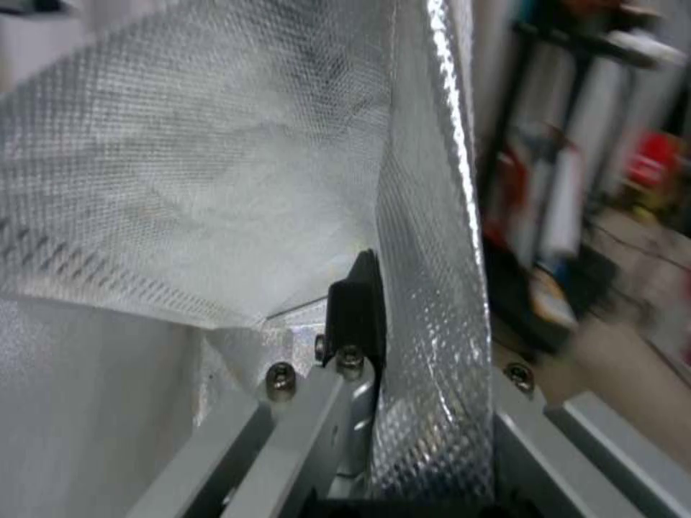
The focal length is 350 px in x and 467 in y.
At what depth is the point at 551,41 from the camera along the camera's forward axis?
2.659 feet

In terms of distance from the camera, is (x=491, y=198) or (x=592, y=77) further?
(x=491, y=198)

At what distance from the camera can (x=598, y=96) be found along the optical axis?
81.7cm

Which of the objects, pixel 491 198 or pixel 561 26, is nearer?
pixel 561 26

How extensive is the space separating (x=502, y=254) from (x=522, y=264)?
6.4 cm

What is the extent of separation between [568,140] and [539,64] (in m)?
0.16

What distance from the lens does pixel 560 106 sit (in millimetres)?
862

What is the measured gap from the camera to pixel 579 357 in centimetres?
98.6

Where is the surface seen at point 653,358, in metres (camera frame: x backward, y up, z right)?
(-1.066, -0.224, 0.924)

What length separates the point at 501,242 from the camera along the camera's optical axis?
1.12 meters

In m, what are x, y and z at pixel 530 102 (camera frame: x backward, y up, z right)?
(-0.903, 0.306, 0.467)

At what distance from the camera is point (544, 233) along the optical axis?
0.95 meters

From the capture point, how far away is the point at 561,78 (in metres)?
0.84

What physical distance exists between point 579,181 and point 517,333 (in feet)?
1.12

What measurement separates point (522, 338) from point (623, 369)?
0.33 m

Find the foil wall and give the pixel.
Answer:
(432, 288)

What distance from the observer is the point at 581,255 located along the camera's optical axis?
1.13 m
